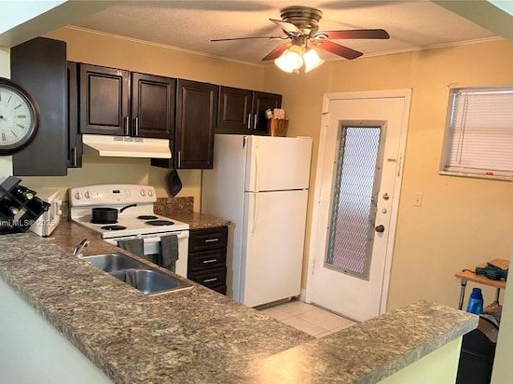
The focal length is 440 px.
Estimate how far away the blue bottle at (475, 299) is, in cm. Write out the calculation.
Endpoints: (480, 288), (473, 314)
Physical size ≈ 16.0 cm
Size in pixels = sqrt((480 - 473)^2 + (314 - 288)^2) = 27 px
Distance = focal length * physical size / size in pixels = 440 * 16.0 / 27 = 260.7 cm
